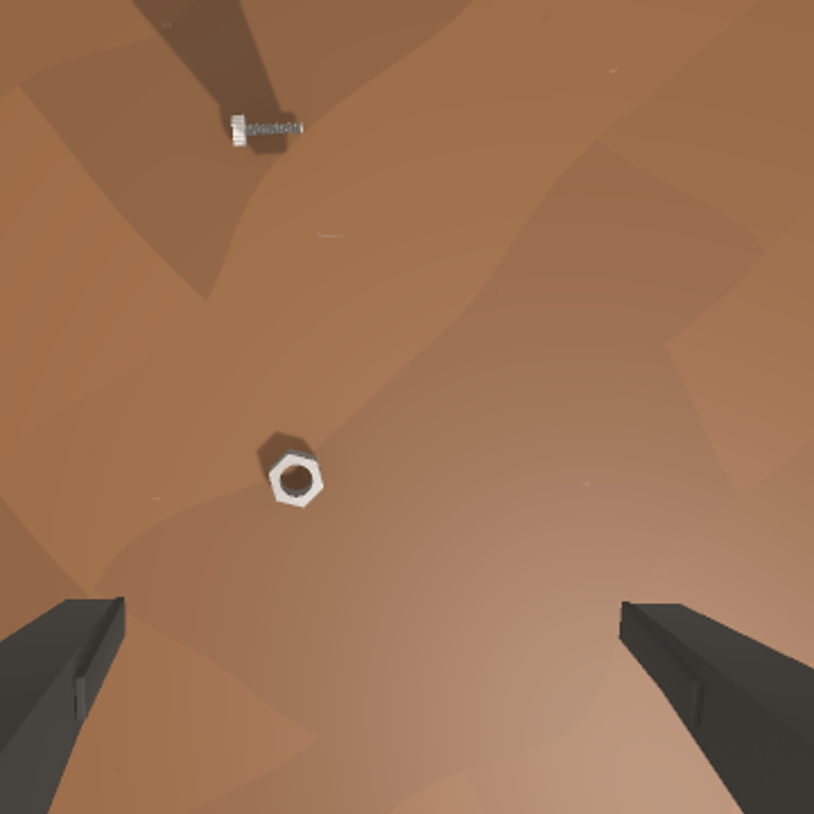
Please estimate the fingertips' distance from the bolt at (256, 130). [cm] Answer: Around 13.3 cm
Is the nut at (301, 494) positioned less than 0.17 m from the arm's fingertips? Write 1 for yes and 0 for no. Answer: 1
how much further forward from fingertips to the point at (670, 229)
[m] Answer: Around 0.109 m
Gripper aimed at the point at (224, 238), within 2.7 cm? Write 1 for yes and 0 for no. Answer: 0
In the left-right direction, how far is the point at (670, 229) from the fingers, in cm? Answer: Right by 8.4 cm
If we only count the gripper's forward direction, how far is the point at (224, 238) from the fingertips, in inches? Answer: Around 4.3 in
